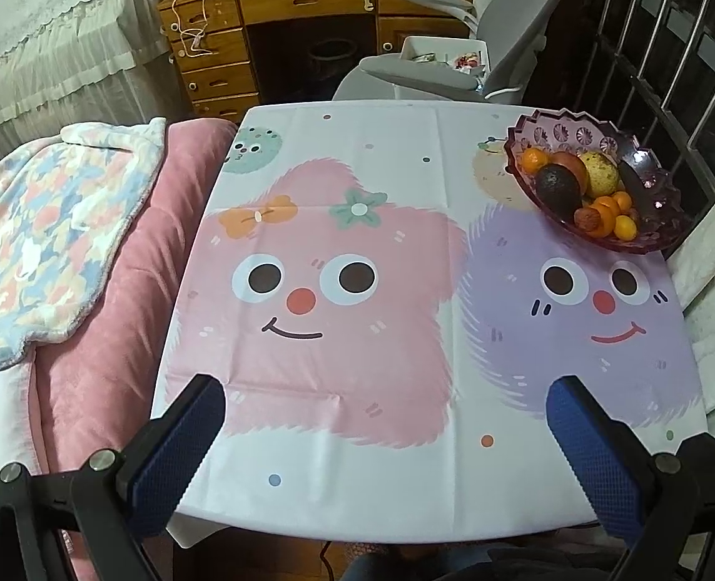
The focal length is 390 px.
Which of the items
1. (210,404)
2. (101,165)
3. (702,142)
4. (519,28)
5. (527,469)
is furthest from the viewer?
(101,165)

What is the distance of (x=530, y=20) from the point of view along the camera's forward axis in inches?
21.11

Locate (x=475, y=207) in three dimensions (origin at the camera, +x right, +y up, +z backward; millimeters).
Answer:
(157, 110, -489)

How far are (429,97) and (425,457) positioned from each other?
74.6cm

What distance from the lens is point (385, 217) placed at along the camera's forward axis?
0.491 meters

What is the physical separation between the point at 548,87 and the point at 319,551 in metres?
1.494

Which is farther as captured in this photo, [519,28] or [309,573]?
[309,573]

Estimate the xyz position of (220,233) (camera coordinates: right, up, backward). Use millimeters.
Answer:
(-188, 76, -502)

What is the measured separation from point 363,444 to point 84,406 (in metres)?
0.500

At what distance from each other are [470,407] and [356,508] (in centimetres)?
15.2

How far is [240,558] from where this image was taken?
85.0cm

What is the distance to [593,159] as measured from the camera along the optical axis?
44.2 cm

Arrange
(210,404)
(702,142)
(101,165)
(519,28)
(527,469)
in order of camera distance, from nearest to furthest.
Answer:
(210,404)
(527,469)
(702,142)
(519,28)
(101,165)

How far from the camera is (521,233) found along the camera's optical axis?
1.517 feet

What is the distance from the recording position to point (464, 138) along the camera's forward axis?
55.9 centimetres

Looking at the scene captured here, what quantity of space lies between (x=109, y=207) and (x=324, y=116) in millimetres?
526

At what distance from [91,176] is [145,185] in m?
0.234

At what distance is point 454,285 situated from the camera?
0.434m

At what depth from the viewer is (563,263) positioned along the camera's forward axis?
43.5 centimetres

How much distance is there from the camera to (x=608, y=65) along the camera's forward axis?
2.215 feet

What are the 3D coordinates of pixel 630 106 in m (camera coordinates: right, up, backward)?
(0.601, 0.401, -0.622)

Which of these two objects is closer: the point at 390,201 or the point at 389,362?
the point at 389,362

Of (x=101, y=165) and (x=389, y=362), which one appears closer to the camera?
(x=389, y=362)
